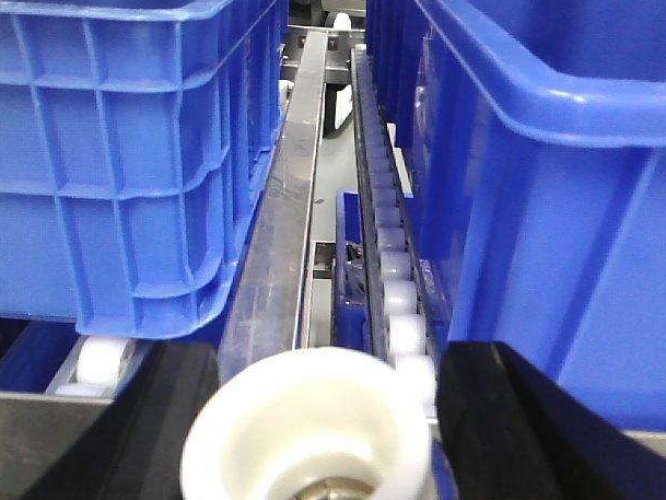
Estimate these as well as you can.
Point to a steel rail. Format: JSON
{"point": [290, 207]}
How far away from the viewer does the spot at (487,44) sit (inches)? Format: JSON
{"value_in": 8.2}
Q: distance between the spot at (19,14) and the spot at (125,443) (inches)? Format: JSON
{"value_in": 7.7}
